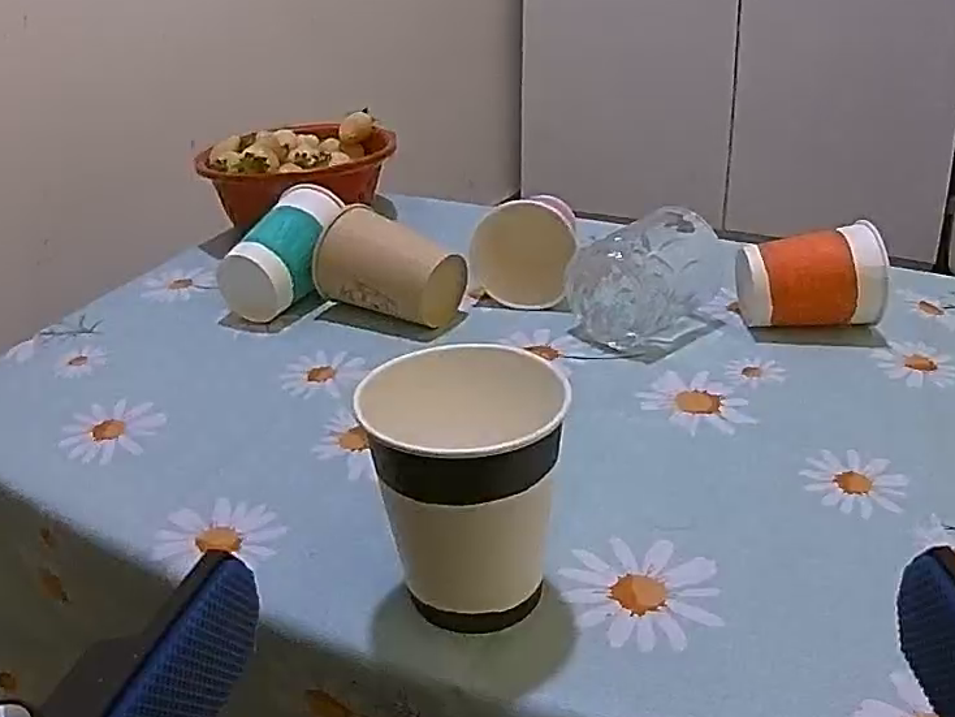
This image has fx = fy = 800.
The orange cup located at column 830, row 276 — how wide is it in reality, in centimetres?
roughly 6.2 centimetres
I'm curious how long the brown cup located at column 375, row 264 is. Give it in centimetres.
roughly 10.3 centimetres
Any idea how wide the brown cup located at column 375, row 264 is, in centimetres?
roughly 5.7 centimetres
